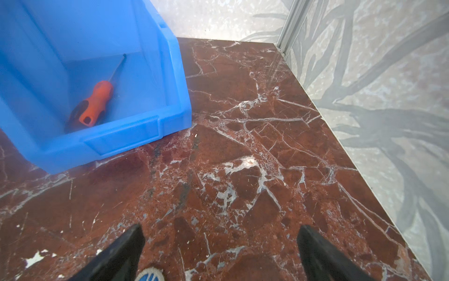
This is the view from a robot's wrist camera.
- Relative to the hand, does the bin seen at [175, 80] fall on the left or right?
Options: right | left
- left
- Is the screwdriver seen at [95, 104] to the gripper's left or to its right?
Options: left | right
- left
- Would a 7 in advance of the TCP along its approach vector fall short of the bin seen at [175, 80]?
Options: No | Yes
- No
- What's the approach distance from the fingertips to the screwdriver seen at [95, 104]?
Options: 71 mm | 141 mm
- 141 mm
